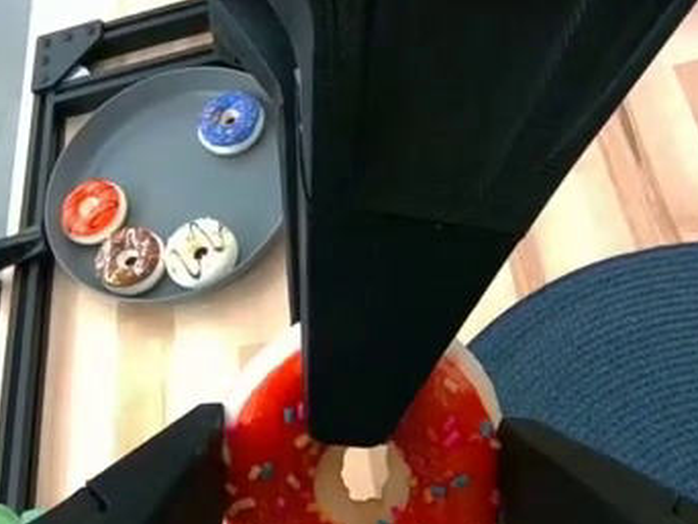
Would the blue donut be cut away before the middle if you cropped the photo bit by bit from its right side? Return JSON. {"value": "no"}
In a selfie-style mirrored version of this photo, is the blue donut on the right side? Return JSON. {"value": "yes"}
